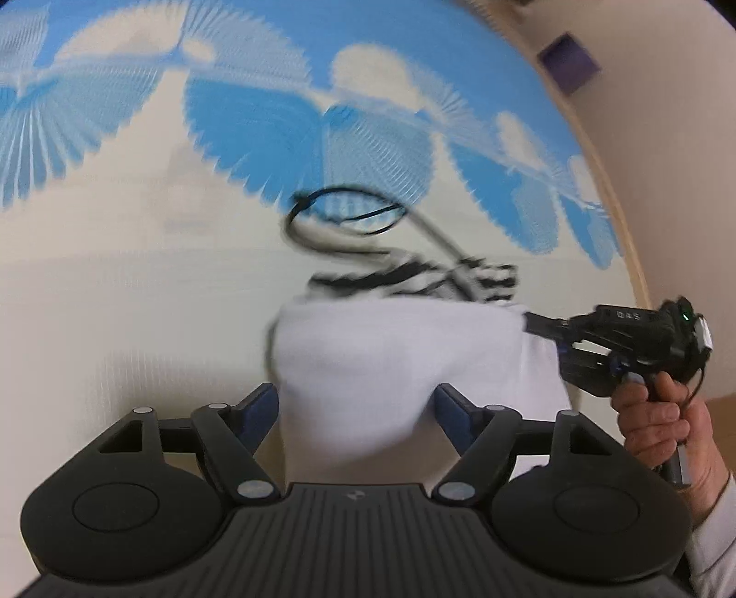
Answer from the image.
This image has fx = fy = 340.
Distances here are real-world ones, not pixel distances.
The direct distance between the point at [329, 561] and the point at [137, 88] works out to 0.314 m.
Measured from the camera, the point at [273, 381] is 0.189 m away.
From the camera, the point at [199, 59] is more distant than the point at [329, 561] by 0.179 m.
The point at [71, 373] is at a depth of 0.130 m.
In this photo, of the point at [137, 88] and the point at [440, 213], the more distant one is the point at [440, 213].
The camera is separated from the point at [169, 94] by 0.200 m.
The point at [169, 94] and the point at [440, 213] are 0.270 m apart.
